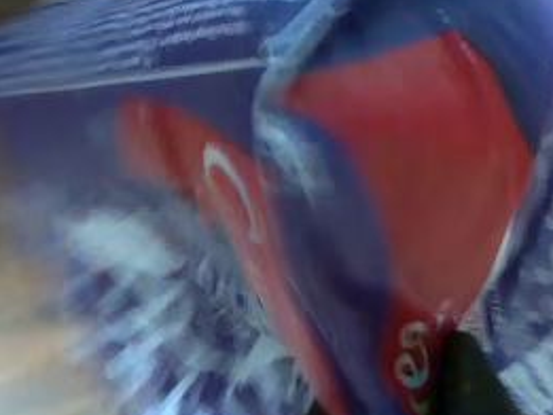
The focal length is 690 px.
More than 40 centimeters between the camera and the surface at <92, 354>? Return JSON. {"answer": false}
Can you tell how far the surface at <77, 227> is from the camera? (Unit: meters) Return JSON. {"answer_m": 0.16}
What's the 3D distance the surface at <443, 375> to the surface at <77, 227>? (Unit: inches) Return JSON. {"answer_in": 4}
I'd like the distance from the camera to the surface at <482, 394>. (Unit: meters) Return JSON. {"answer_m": 0.07}
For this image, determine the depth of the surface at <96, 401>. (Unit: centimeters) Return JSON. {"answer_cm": 18}
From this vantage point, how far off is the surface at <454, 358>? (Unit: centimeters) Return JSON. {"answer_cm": 8}
